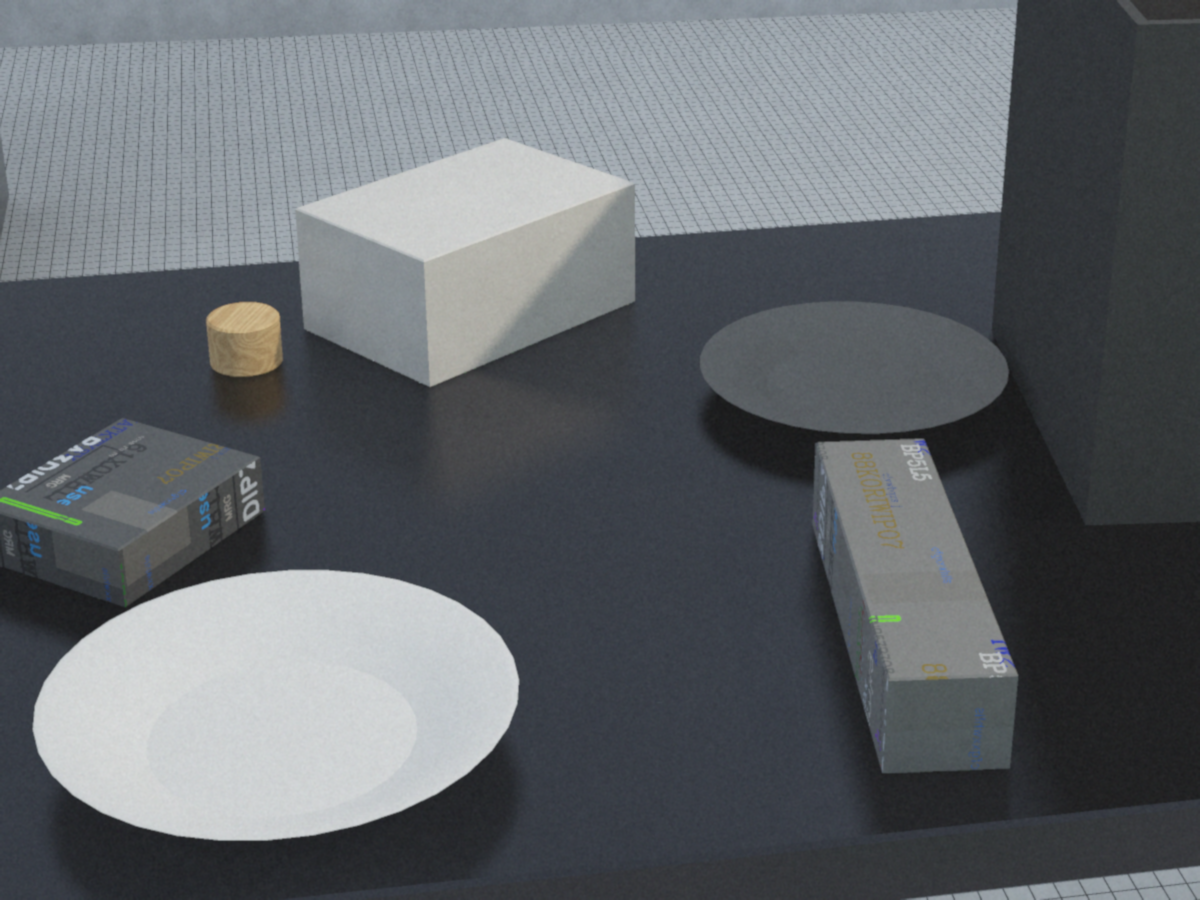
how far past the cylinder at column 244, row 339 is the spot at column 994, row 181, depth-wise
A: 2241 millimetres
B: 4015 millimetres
A

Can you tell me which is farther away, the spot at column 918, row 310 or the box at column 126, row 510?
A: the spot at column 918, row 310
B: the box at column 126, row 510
A

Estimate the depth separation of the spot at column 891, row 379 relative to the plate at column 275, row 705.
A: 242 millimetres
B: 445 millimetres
A

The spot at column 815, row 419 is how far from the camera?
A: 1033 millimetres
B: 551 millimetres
A

